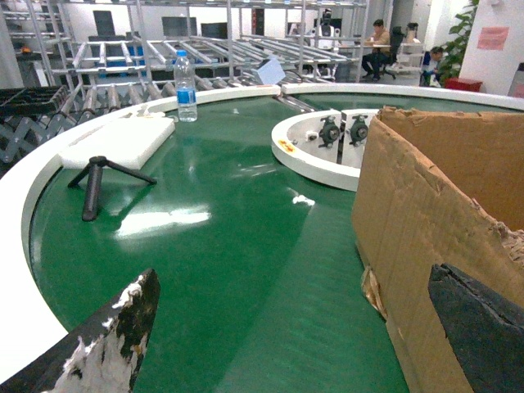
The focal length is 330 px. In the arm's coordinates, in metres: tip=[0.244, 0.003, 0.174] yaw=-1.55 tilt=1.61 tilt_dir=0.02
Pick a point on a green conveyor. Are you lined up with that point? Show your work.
Green conveyor: at (246, 246)
Going straight down, the gripper lands: below the picture
Error right in the picture ~ -0.042 m
Error up in the picture ~ 0.332 m
Picture right, in the arm's axes = (cos(yaw), sin(yaw)) = (cos(-1.55), sin(-1.55)) = (0.021, -1.000)
Picture up, in the arm's axes = (-sin(yaw), cos(yaw)) = (1.000, 0.021)
Move = error right * picture right + error up * picture up = -0.042 * (0.021, -1.000) + 0.332 * (1.000, 0.021) = (0.331, 0.049) m
New position = tip + move = (0.244, 0.003) + (0.331, 0.049) = (0.575, 0.052) m
Distance to move = sqrt(0.331**2 + 0.049**2) = 0.335 m
Lined up (within 0.02 m)? 0.335 >= 0.02, so no
